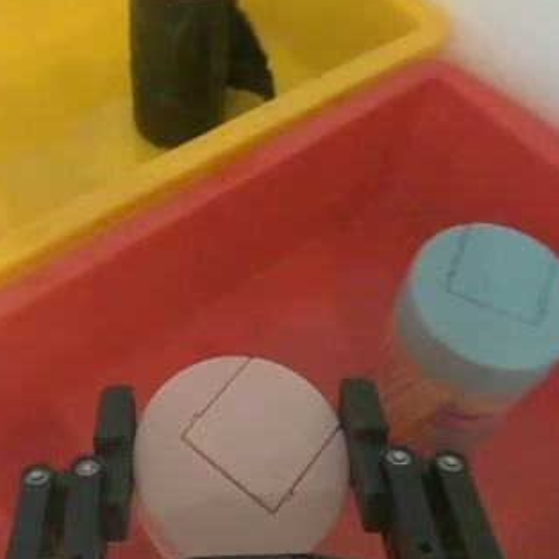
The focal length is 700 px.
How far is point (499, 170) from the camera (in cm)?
26.4
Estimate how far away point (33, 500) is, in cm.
14.1
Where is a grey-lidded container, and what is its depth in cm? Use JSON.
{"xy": [484, 306], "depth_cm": 19.6}
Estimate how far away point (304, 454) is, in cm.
16.7
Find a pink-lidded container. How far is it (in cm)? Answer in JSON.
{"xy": [238, 449], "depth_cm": 16.9}
